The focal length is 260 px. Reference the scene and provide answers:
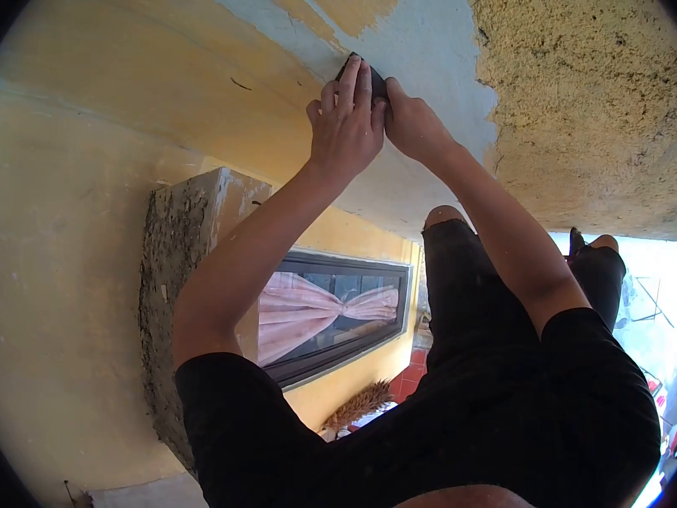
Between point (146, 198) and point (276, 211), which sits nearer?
point (276, 211)

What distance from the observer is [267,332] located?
3.378ft

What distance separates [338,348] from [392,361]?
700 millimetres

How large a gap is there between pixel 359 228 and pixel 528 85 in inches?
44.27

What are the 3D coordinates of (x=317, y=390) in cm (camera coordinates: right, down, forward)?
(-10.2, 64.2, 109.9)

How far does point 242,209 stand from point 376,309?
1669 millimetres

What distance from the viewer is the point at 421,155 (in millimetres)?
281

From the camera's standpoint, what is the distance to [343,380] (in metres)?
1.299

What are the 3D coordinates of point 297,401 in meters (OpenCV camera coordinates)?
(-0.175, 0.628, 0.967)

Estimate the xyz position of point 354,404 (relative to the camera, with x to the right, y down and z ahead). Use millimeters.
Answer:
(86, 850, 1290)

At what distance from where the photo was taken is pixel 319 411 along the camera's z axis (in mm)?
1098

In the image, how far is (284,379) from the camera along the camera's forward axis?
95.9 centimetres

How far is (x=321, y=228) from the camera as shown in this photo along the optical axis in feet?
3.514

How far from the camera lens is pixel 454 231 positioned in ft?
1.732

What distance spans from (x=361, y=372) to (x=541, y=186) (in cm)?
138.8

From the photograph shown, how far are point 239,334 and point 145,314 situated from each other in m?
0.315

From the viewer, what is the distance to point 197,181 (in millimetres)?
367

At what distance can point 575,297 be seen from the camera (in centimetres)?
20.2

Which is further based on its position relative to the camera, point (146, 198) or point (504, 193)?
point (146, 198)

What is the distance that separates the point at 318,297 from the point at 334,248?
27.5cm

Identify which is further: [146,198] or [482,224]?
[146,198]
